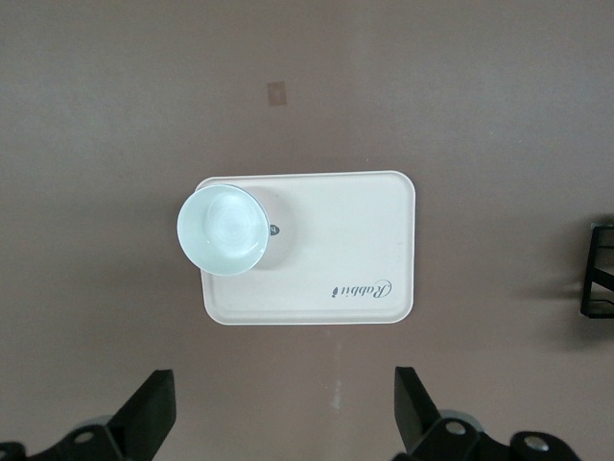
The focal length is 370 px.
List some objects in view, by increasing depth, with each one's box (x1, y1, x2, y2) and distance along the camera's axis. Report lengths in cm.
- light blue cup: [177, 184, 279, 276], 52.3 cm
- white rectangular tray: [197, 171, 415, 325], 53.6 cm

